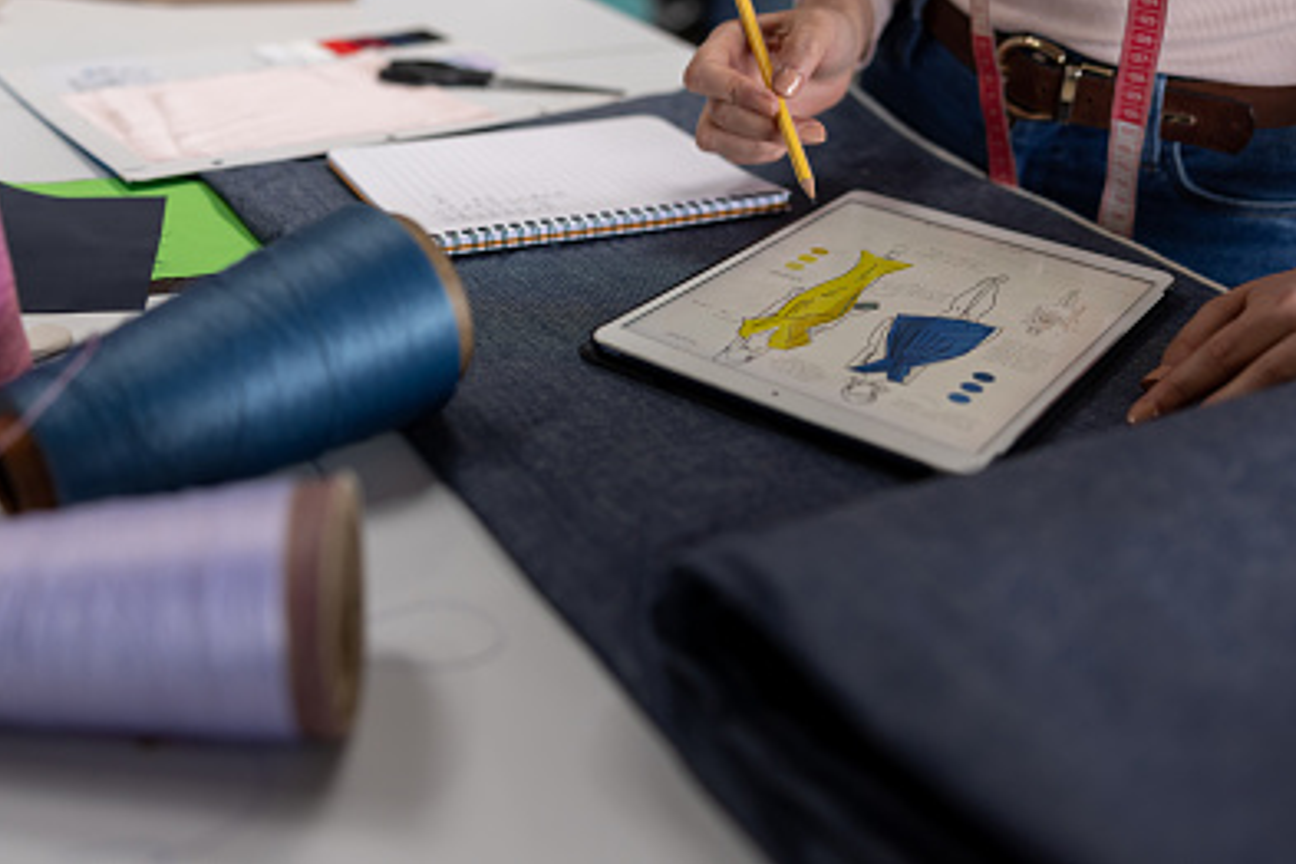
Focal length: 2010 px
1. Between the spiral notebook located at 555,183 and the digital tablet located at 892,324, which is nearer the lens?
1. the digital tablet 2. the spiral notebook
1.
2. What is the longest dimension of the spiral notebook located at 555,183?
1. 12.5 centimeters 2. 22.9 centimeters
2.
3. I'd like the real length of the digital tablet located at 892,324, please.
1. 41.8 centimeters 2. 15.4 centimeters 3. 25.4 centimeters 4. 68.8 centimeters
3.
